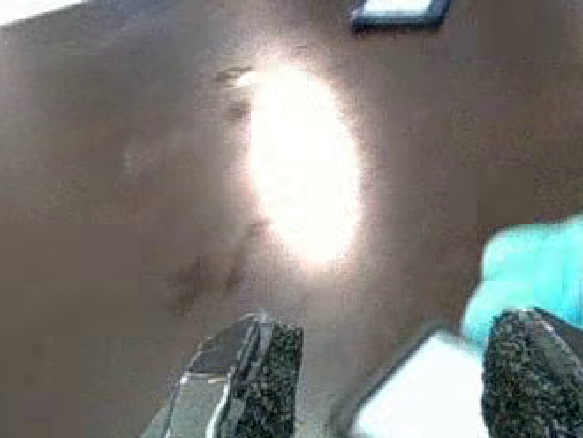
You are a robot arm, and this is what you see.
The spot at (x=393, y=309) is at a depth of 277 millimeters.
The camera is separated from the spot at (x=317, y=37) by 551 millimeters.
The estimated depth of the white card near (x=439, y=421) from the camera is 226 millimeters.
In camera coordinates, the spot at (x=405, y=135) has a depth of 397 millimeters.
Measured point to point, the white card near (x=439, y=421) and the spot at (x=405, y=135) are 204 millimeters apart.
The direct distance between the spot at (x=488, y=260) and the spot at (x=228, y=339) works out to 190 millimeters.
In this image, the depth of the spot at (x=228, y=339) is roughly 94 millimeters.
The segment joining the spot at (x=272, y=45) and the spot at (x=317, y=37) has a length of 34 millimeters.
